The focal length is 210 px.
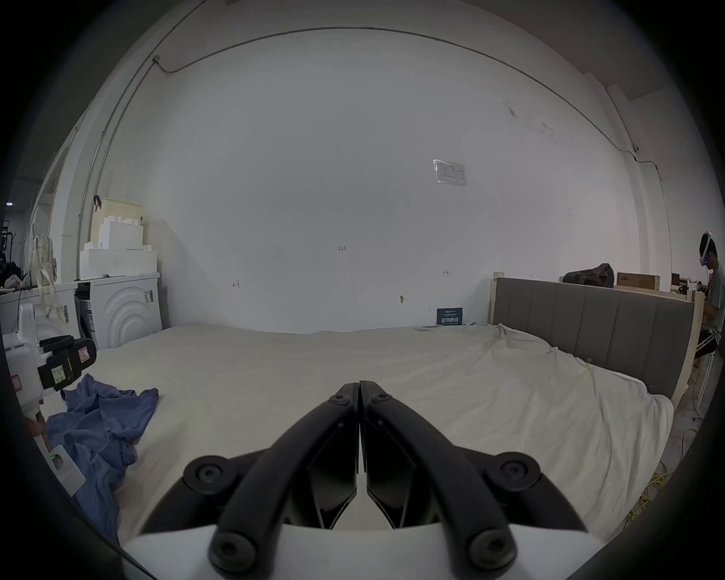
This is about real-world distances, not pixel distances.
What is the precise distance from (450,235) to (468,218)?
0.18 m

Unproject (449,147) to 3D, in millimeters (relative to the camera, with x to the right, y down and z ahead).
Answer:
(572, -945, 1137)

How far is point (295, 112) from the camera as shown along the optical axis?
3.414ft

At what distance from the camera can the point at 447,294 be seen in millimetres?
1234

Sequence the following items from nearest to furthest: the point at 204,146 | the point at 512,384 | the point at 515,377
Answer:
the point at 512,384
the point at 515,377
the point at 204,146

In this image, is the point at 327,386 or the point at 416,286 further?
the point at 416,286

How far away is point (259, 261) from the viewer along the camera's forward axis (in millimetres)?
1139

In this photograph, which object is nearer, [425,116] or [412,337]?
[412,337]

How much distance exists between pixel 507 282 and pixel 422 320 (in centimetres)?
55.4

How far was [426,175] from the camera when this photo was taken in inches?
45.31

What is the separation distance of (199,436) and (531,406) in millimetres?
798

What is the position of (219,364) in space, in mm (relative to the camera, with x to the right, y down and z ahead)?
(-516, 269, 637)

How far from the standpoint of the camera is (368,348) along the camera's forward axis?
89.2cm

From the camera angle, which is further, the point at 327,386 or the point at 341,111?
the point at 341,111

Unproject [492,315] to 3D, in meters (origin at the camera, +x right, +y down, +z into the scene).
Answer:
(0.804, 0.152, 1.171)

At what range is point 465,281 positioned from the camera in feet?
4.05

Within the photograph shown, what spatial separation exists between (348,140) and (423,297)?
1.05 m

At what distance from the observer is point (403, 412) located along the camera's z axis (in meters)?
0.07

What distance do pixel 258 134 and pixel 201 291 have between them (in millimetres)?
1074

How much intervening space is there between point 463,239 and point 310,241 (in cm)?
91.7

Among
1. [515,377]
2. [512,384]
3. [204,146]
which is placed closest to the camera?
[512,384]

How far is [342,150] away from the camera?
43.33 inches

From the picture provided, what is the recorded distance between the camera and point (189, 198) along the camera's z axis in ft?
3.46
